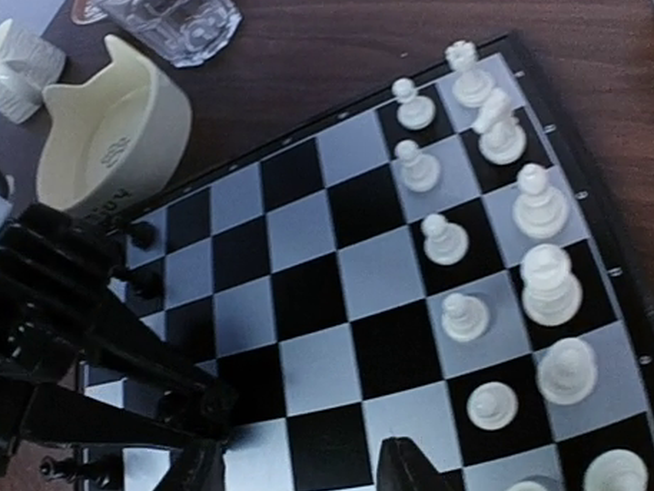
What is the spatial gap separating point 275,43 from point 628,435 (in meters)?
0.293

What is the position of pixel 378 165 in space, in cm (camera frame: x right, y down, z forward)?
(2.2, -3.5, 20.8)

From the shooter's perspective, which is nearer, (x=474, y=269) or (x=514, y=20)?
(x=474, y=269)

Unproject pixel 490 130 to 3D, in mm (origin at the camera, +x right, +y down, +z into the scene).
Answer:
(60, -41, 167)

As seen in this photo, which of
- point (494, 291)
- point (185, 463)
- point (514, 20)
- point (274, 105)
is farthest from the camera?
point (274, 105)

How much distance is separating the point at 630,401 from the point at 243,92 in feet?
0.880

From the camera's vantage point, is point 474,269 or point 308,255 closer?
point 474,269

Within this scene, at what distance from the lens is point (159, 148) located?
0.933 feet

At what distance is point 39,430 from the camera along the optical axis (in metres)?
0.129

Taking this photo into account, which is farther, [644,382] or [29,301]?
[644,382]

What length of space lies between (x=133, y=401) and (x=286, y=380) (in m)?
0.090

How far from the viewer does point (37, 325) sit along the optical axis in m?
0.088

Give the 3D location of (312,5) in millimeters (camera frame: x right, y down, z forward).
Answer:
(-8, -162, 301)

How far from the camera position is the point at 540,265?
4.76 inches

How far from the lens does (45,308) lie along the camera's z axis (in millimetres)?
91

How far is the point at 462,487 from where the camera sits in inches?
5.71

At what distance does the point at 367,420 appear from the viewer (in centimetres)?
16.9

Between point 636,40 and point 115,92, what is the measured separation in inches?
13.96

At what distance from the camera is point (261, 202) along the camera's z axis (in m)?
0.231

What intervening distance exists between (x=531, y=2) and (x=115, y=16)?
0.875 ft

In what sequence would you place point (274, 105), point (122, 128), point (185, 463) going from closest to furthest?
point (185, 463), point (274, 105), point (122, 128)

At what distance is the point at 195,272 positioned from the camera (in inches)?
9.21

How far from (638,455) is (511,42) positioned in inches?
7.01
